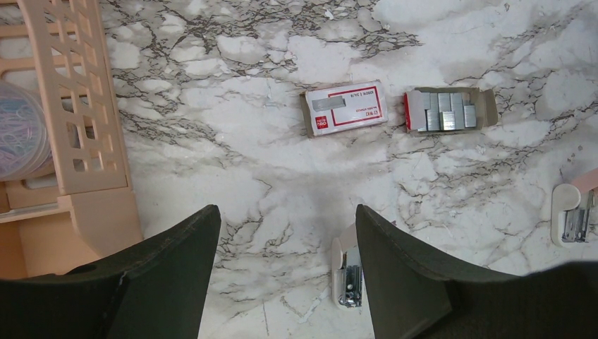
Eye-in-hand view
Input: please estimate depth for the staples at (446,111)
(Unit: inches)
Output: 11.1in
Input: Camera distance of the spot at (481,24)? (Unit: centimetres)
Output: 29.6cm
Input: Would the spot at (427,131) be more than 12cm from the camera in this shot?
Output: yes
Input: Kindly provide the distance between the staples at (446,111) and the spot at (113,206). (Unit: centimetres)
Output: 28.1cm
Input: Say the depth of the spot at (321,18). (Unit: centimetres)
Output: 26.6cm
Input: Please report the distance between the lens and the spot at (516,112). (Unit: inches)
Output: 12.0in
